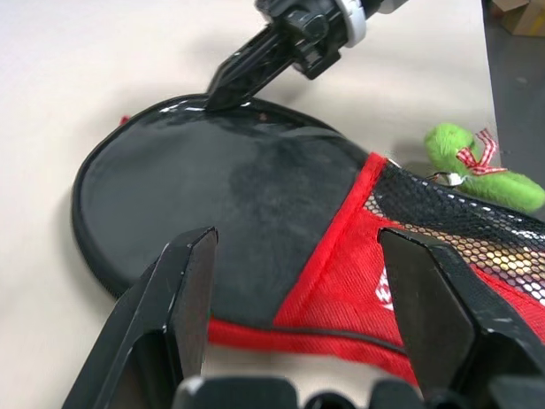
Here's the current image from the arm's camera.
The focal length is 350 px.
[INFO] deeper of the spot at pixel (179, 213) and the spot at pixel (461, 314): spot at pixel (179, 213)
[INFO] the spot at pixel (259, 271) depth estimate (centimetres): 18.3
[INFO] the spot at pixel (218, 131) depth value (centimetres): 25.4
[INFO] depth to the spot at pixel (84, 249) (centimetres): 18.4
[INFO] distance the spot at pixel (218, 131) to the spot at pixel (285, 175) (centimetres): 6.3
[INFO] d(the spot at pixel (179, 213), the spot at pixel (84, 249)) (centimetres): 5.3
